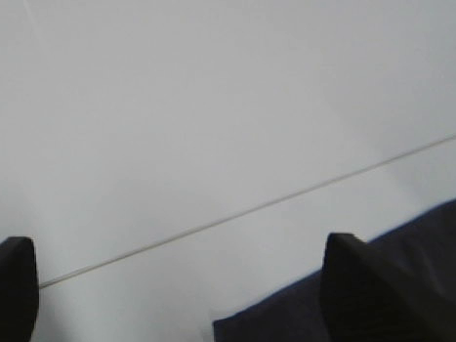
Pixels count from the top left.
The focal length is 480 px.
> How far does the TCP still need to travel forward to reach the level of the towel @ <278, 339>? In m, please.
Around 0.226 meters forward.
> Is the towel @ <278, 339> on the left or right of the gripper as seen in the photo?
Right for the towel @ <278, 339>.
